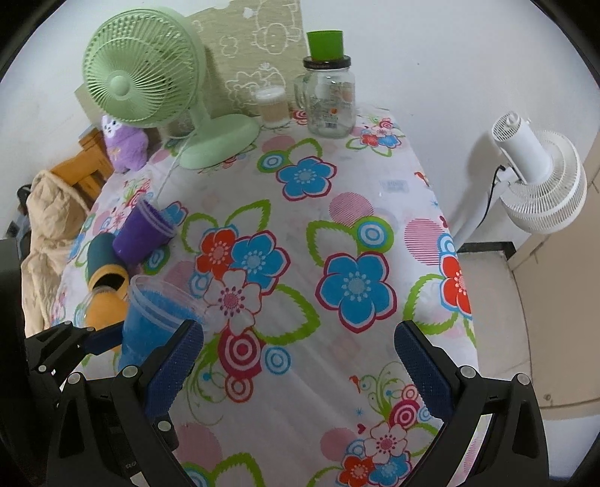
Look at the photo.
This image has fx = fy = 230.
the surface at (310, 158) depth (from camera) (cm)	33.4
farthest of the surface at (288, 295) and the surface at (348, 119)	surface at (348, 119)
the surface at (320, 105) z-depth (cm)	30.4
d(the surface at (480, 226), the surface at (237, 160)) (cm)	102.6
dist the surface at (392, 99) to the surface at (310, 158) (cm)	27.7
